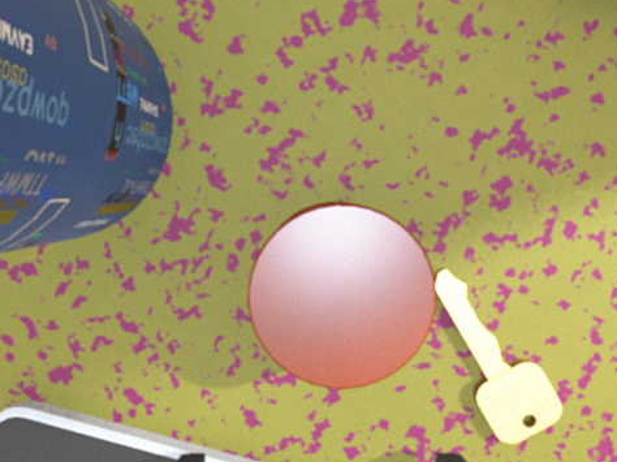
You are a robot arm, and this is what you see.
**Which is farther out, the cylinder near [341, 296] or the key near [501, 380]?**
Looks like the key.

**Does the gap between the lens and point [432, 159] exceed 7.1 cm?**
Yes

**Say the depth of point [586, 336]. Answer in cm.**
That's 15 cm.

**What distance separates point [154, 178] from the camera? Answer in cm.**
14 cm.

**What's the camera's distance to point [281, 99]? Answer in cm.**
Somewhere near 14 cm.

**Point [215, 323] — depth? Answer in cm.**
The depth is 15 cm.

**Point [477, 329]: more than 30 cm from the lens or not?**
No

